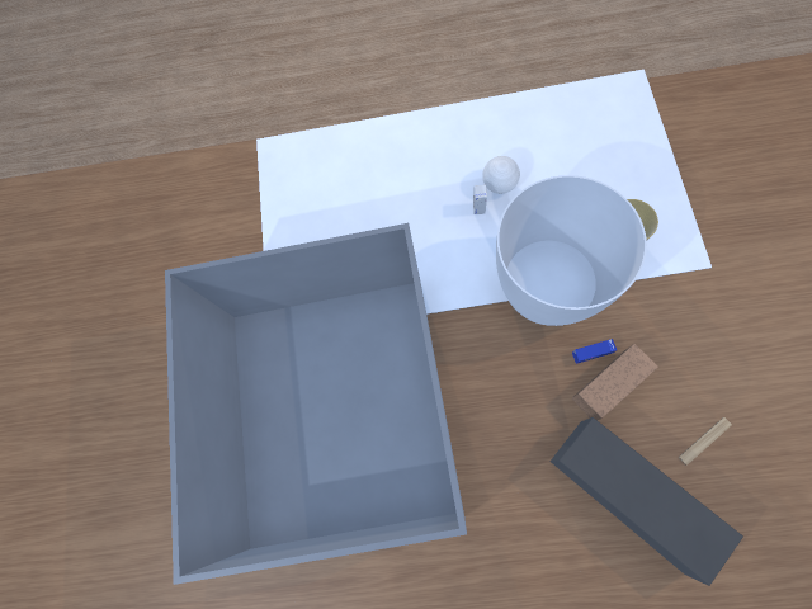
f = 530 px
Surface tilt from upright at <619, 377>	90 deg
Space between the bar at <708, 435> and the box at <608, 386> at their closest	10cm
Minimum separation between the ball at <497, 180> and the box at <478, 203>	1cm
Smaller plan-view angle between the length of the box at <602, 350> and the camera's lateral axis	15 deg
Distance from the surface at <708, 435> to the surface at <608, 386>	15cm
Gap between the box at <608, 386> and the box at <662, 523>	1cm
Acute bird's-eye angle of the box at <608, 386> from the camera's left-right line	40 deg
